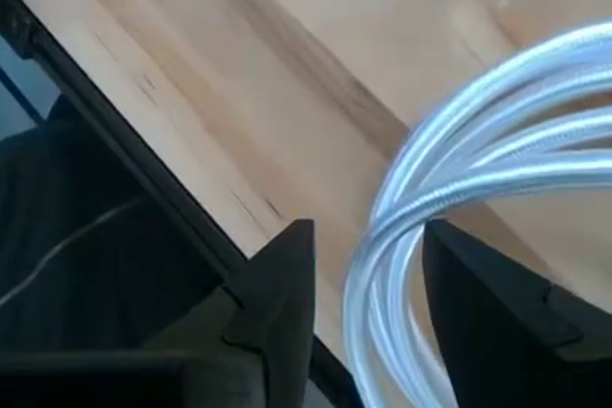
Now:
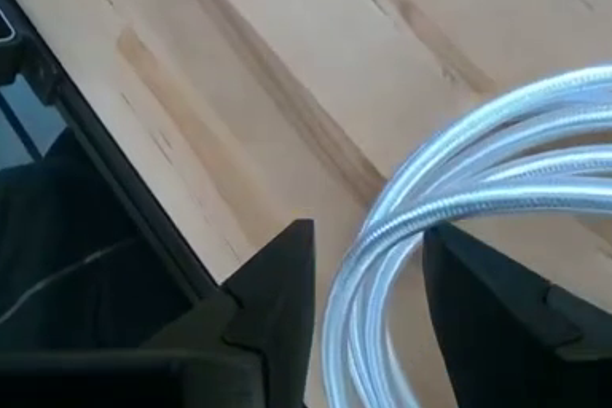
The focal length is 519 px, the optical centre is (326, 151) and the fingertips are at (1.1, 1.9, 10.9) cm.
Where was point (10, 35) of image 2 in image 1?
out of view
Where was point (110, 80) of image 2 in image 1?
[86, 25]
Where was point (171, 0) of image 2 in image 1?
out of view
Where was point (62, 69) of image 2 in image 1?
[35, 18]
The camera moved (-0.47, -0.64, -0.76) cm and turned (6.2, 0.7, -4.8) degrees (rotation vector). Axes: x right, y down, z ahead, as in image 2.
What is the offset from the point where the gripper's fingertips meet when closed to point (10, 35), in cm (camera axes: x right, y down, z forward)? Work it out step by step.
In image 1: out of view, so can't triangulate
Depth ≈ 23.9 cm
Right of the camera ≈ -14.8 cm
Down from the camera ≈ -5.4 cm
From the fingertips = (right, down, depth) − fingertips = (-14.8, -5.4, 23.9) − (1.1, 1.9, 10.9) = (-15.9, -7.3, 13.0) cm
Between the fingers? no
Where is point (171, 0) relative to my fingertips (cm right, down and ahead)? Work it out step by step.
In image 1: out of view, so can't triangulate
Depth ≈ 19.6 cm
Right of the camera = (x − centre x) × depth / focal length = (171 − 326) × 19.6 / 519 = -5.9 cm
Down from the camera = (y − centre y) × depth / focal length = (0 − 151) × 19.6 / 519 = -5.7 cm
From the fingertips = (right, down, depth) − fingertips = (-5.9, -5.7, 19.6) − (1.1, 1.9, 10.9) = (-7.0, -7.6, 8.7) cm
Between the fingers? no
